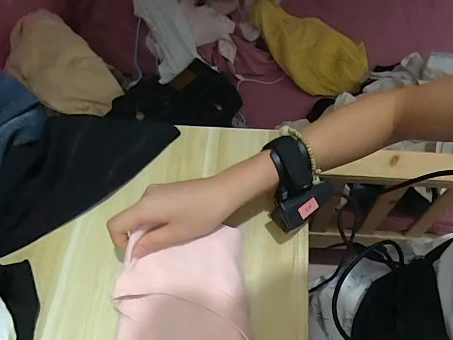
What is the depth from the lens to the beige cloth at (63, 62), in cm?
73.8
